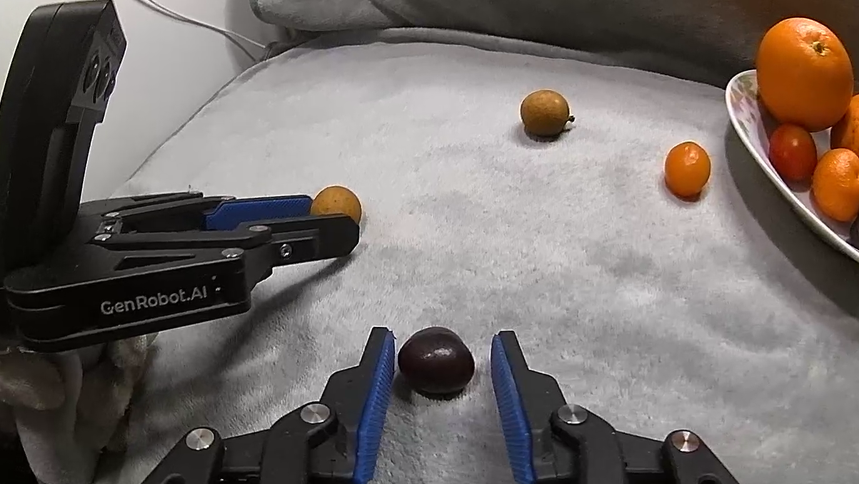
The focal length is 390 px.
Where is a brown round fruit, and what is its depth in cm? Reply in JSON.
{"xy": [336, 199], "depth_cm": 17.4}
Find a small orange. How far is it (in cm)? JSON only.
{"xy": [686, 163], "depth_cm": 15.0}
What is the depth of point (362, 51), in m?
0.347
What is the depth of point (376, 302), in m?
0.154
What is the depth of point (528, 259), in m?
0.153
